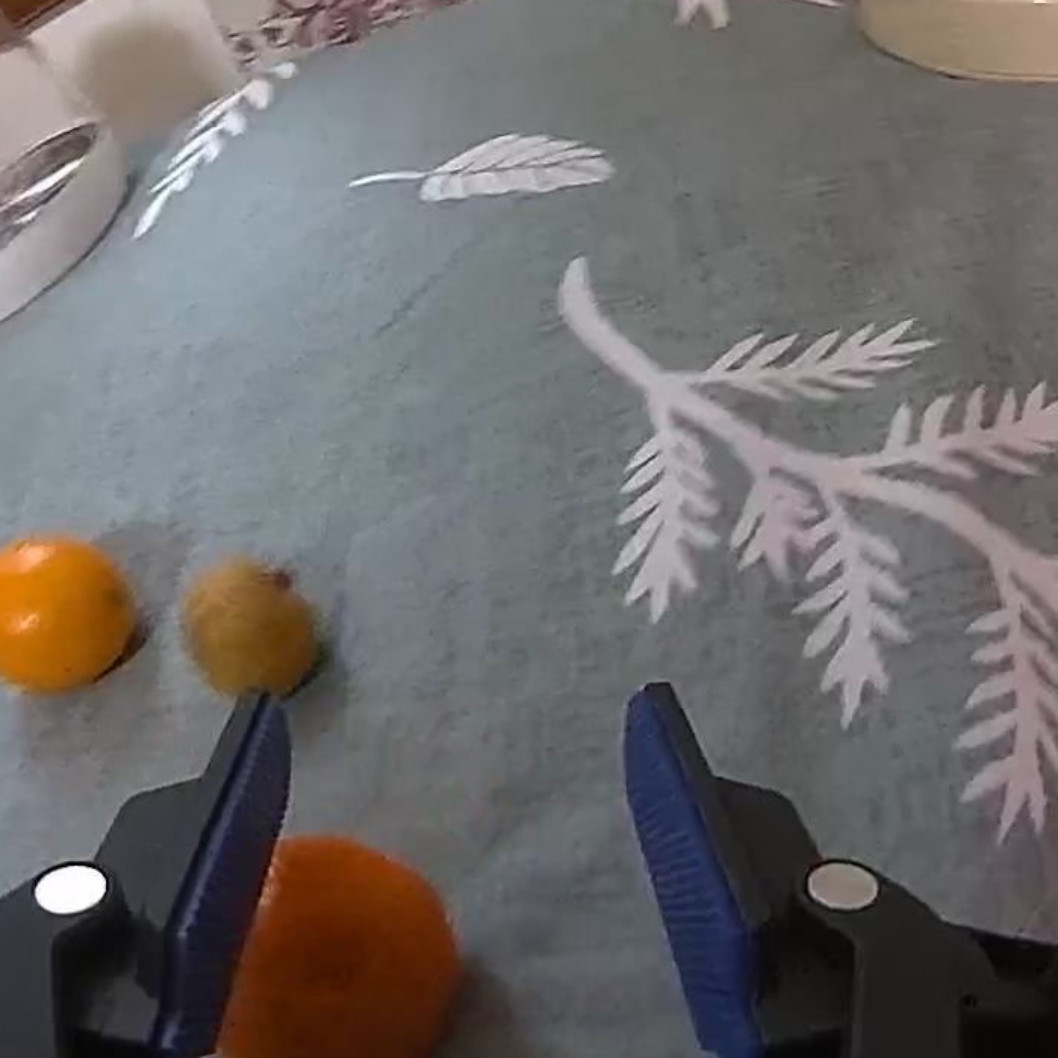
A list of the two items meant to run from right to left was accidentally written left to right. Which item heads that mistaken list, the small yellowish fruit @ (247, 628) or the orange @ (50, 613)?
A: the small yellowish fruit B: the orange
B
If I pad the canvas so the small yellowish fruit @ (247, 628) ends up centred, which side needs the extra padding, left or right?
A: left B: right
A
